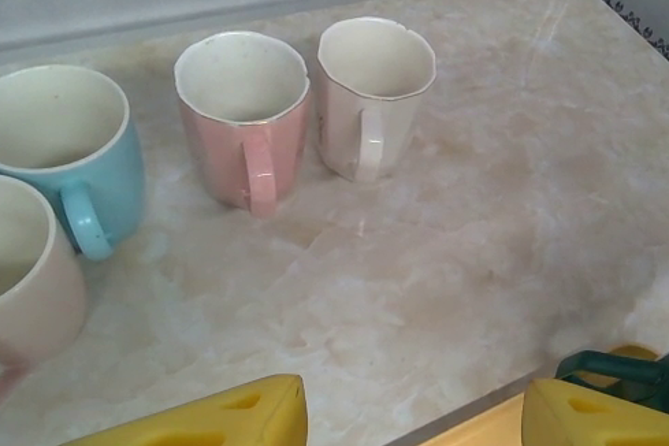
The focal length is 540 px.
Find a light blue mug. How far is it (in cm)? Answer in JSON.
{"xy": [59, 133], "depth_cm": 33.5}
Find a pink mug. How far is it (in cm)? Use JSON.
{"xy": [242, 80], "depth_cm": 37.0}
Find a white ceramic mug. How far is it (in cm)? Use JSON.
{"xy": [375, 62], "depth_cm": 40.6}
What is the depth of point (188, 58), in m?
0.344
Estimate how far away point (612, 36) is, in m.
0.652
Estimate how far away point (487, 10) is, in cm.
63.1
